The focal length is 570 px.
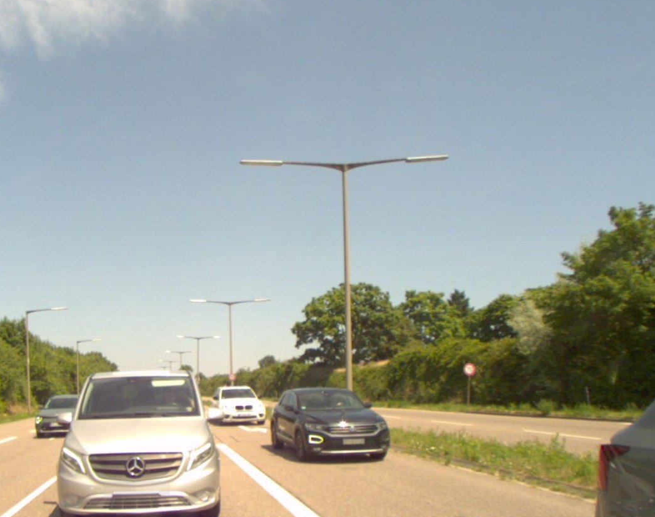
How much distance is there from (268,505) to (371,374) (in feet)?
158

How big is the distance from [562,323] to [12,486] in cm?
2532

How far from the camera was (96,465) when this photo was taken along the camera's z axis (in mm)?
5332

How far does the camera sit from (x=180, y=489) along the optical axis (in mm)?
5441

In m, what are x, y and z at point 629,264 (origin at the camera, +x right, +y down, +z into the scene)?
(11.39, 0.69, 27.47)

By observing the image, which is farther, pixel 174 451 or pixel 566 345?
pixel 566 345

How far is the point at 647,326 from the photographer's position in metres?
28.4

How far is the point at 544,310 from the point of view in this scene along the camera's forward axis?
33.8 meters

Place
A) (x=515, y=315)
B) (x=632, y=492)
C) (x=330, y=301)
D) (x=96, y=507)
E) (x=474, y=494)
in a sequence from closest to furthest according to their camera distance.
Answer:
1. (x=632, y=492)
2. (x=96, y=507)
3. (x=474, y=494)
4. (x=515, y=315)
5. (x=330, y=301)

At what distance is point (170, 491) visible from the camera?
5.40 meters

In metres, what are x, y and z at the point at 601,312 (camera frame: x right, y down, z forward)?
(10.69, 2.59, 27.55)

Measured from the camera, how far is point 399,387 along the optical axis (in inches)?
1894

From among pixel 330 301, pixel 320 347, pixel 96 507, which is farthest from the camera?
pixel 320 347

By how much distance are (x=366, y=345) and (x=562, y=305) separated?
4501cm

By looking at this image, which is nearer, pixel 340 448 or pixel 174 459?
pixel 174 459

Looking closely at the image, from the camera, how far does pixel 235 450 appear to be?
1452cm

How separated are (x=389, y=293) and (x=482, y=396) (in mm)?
34075

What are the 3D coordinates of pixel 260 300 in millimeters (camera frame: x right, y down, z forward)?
(-5749, 3372, 48411)

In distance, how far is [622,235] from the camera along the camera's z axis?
28727 mm

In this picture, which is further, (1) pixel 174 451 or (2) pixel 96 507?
(1) pixel 174 451

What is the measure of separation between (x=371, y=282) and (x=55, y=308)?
3743cm

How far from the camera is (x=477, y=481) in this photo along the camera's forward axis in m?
9.98

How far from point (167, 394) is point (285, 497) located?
2540 mm
